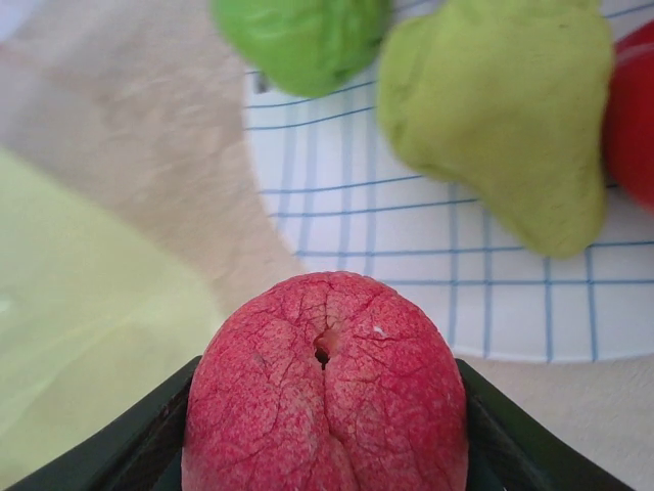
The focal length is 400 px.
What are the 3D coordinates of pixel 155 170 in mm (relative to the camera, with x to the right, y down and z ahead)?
(-114, -49, 272)

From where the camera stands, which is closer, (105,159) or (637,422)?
(637,422)

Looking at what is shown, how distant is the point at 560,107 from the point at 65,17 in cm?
44.4

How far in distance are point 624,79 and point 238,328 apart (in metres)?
0.113

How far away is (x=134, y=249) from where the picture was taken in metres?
0.273

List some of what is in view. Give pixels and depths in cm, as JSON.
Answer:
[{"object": "blue grid", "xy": [409, 235], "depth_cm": 16.7}, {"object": "green apple", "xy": [301, 35], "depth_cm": 14.5}, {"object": "red fruit", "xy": [325, 389], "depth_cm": 7.1}, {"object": "yellow-green pear", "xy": [501, 114], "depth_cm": 9.8}]

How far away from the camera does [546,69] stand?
9.4 centimetres

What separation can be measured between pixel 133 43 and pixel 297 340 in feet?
1.051

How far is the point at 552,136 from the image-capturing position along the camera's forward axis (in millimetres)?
101

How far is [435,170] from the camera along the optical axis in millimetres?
124

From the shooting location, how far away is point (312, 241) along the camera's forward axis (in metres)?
0.188

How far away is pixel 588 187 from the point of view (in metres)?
0.112

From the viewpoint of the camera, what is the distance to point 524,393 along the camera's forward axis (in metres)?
0.142

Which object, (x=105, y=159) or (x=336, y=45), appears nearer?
(x=336, y=45)

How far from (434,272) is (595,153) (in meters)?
0.069

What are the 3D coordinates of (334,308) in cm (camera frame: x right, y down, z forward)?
(0.2, 1.3, 8.2)

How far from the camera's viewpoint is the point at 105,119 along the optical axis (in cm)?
31.5
